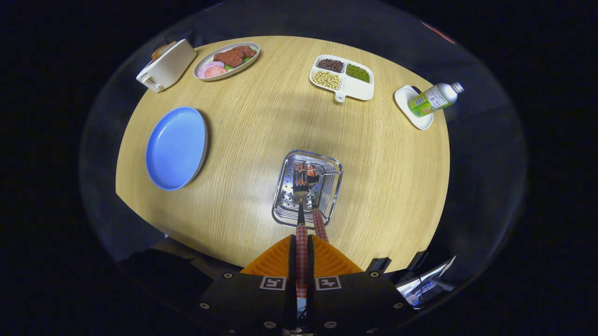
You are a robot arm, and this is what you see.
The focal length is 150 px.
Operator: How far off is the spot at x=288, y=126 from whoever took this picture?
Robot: 28.3 cm
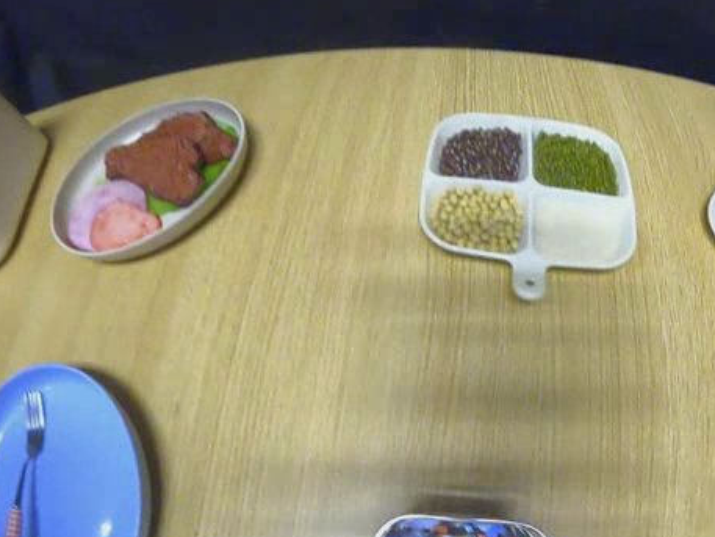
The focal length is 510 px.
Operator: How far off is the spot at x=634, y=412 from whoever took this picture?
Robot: 26.6 cm
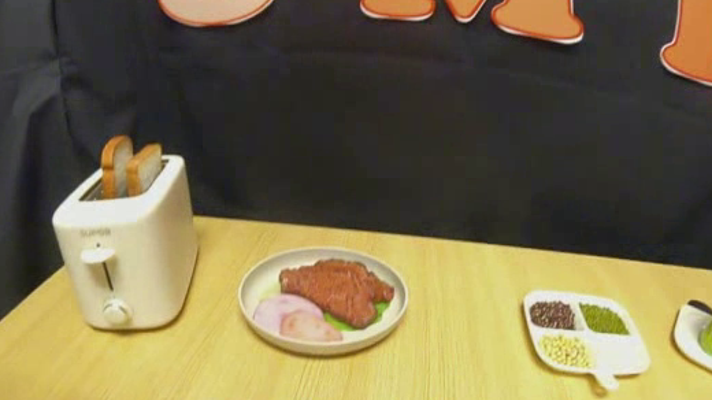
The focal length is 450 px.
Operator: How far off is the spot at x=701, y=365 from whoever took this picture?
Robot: 40.2 cm
